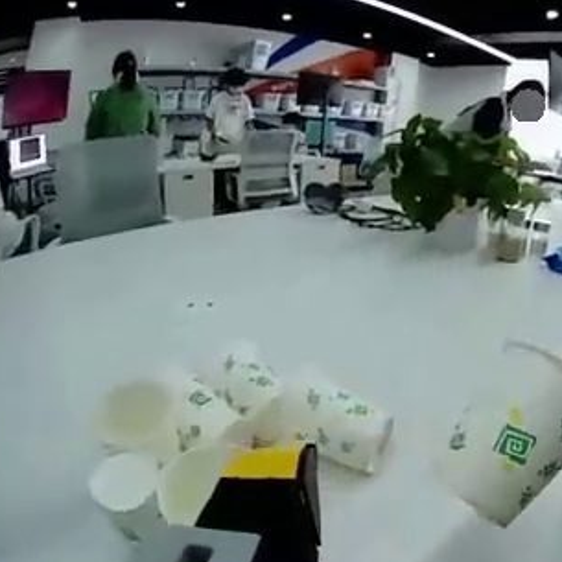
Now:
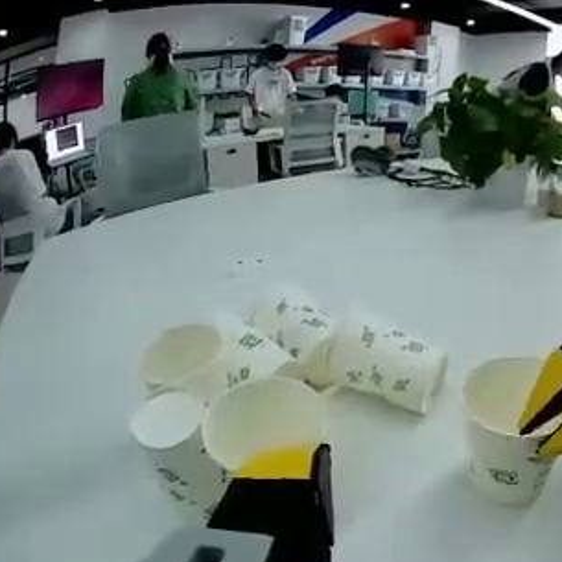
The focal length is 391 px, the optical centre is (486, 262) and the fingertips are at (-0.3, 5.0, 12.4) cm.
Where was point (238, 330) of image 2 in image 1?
[187, 387]
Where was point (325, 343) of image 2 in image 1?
[272, 403]
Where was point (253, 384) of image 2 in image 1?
[202, 450]
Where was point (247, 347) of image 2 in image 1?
[197, 405]
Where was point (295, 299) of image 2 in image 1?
[243, 355]
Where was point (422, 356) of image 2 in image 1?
[367, 419]
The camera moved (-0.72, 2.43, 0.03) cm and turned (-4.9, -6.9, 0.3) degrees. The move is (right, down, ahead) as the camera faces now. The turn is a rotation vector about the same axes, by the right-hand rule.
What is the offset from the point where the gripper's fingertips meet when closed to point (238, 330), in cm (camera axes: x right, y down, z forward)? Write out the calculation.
In image 1: (187, 387)
Lens distortion: too large to triangulate
Estimated depth ≈ 26.2 cm
Right of the camera ≈ -19.7 cm
Down from the camera ≈ 5.4 cm
From the fingertips = (right, down, depth) − fingertips = (-19.7, 5.4, 26.2) − (-0.3, 5.0, 12.4) = (-19.4, 0.4, 13.8) cm
Between the fingers? no
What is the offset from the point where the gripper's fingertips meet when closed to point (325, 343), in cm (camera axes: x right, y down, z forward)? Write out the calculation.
In image 1: (272, 403)
Lens distortion: too large to triangulate
Estimated depth ≈ 29.0 cm
Right of the camera ≈ -13.0 cm
Down from the camera ≈ 6.5 cm
From the fingertips = (right, down, depth) − fingertips = (-13.0, 6.5, 29.0) − (-0.3, 5.0, 12.4) = (-12.7, 1.5, 16.6) cm
Between the fingers? no
